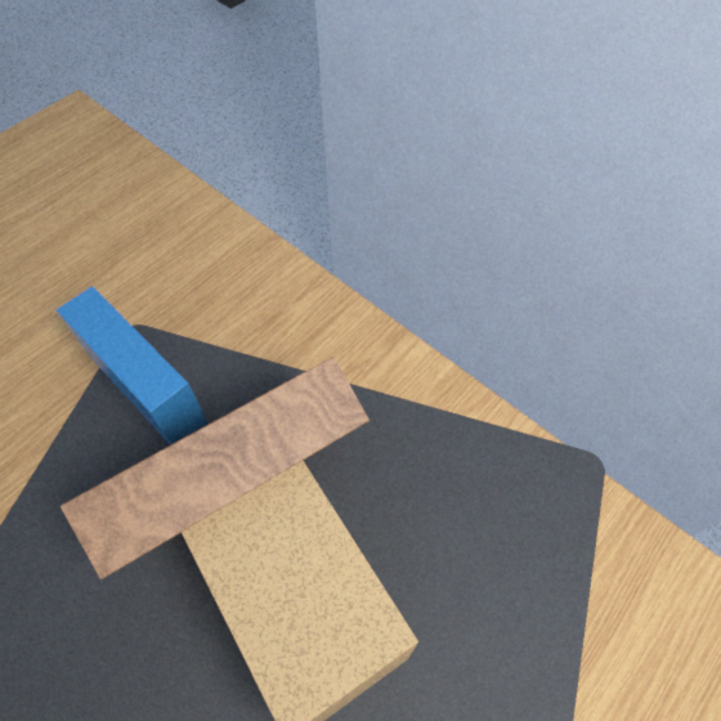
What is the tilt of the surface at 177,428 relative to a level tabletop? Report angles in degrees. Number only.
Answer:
90
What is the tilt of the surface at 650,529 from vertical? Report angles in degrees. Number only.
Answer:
90
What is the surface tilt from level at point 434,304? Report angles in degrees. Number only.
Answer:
90
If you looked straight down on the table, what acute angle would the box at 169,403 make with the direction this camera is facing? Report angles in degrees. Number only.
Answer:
45
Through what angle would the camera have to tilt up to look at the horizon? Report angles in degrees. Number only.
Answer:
59
